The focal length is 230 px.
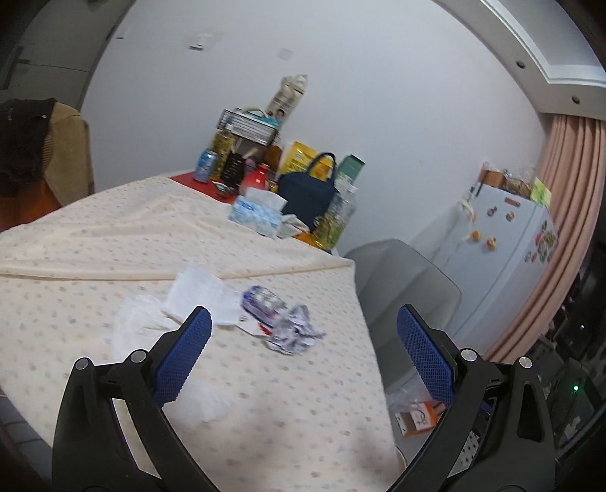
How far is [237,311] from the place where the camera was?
0.988ft

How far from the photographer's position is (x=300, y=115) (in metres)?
0.984

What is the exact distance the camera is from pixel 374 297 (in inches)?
30.74

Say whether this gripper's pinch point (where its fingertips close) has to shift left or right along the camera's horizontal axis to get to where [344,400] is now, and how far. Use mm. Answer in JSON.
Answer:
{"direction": "right", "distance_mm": 57}

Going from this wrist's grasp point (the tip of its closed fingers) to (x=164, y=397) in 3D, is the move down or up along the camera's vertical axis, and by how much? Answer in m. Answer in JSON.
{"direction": "down", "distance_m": 0.019}

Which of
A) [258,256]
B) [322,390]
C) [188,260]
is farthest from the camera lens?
[258,256]

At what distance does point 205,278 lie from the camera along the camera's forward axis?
11.83 inches

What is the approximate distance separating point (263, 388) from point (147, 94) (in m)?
1.424

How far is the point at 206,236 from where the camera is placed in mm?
460

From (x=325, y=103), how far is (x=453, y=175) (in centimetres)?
81.5

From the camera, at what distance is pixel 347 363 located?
33.6 cm

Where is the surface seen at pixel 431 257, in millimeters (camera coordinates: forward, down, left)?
(1241, 87, -766)

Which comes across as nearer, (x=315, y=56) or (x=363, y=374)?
(x=363, y=374)

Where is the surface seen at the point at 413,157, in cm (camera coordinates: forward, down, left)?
(106.6, -44.6, -58.1)

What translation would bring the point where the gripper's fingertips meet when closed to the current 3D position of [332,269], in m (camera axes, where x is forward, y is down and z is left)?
(0.523, 0.040, -0.084)

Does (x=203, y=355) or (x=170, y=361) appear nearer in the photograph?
(x=170, y=361)

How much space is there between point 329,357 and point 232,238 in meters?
0.321

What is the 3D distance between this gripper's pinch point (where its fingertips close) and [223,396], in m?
0.167

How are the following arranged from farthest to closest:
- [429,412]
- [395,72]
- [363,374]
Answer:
1. [429,412]
2. [395,72]
3. [363,374]

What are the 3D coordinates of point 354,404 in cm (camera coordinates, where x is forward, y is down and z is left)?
(26.1, 22.5, -7.2)

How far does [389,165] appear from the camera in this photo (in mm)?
1084

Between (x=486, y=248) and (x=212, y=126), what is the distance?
149.0 cm

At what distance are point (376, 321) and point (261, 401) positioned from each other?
24.42 inches

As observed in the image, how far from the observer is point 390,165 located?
1.082 metres

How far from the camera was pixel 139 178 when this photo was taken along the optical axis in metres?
1.030

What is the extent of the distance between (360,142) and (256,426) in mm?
1140
